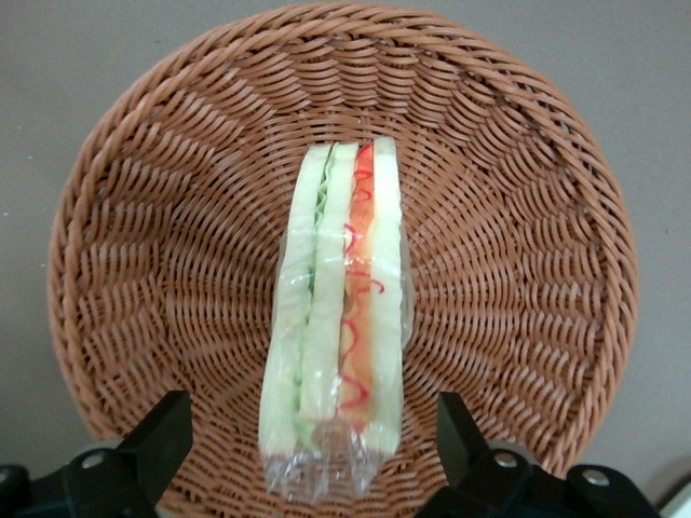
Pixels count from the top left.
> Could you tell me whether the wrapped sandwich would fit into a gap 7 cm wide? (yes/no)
Yes
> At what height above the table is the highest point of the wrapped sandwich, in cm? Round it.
14 cm
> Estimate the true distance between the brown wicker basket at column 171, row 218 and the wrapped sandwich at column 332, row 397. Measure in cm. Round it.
16 cm
